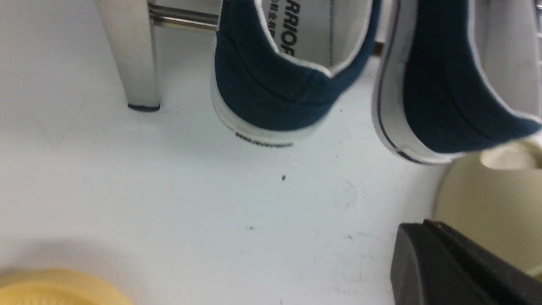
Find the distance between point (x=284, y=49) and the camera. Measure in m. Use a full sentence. From the viewpoint of this photo, point (x=284, y=49) is 0.205 metres away.
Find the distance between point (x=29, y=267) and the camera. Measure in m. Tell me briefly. The camera sees point (x=29, y=267) at a depth of 0.239 metres.
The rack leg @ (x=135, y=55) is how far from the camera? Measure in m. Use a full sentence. The rack leg @ (x=135, y=55) has a depth from the camera of 0.191 metres.
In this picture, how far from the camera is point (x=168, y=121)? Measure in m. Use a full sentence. The distance from the camera to point (x=168, y=121) comes out to 0.276 metres.
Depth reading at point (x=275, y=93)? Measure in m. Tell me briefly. Point (x=275, y=93) appears at a camera distance of 0.155 metres.
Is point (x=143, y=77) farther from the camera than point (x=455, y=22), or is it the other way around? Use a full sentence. Of point (x=143, y=77) and point (x=455, y=22), the one sitting further away is point (x=143, y=77).
